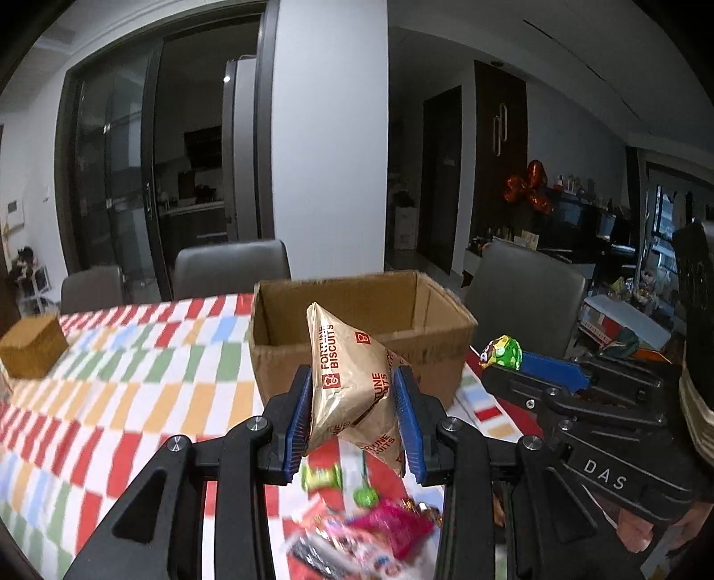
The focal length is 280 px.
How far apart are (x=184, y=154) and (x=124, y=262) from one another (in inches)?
87.15

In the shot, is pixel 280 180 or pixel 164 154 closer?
pixel 280 180

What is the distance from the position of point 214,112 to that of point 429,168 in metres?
2.774

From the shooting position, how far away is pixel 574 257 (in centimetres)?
243.5

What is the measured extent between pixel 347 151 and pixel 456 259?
1860mm

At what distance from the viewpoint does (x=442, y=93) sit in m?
2.284

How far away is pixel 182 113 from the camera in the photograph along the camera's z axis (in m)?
2.294

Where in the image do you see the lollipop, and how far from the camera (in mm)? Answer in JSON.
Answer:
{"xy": [502, 353], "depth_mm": 141}

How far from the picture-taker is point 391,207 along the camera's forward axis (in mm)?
3534

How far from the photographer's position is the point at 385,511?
0.197 meters

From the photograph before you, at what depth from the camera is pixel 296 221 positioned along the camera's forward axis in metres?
1.339

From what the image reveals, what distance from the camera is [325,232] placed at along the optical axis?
1.396 meters

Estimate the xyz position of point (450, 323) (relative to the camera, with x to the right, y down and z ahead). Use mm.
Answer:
(118, 24, 319)

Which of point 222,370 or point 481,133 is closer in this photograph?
point 222,370

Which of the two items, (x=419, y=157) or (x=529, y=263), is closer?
(x=529, y=263)

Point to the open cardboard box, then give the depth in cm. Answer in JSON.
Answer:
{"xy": [387, 316], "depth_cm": 40.9}

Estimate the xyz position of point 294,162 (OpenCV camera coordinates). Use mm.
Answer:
(-289, -691, 1199)

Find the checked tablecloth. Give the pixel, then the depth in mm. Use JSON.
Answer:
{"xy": [134, 384], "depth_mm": 348}

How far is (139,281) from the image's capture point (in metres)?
1.382

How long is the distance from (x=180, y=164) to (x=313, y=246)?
9.570 ft
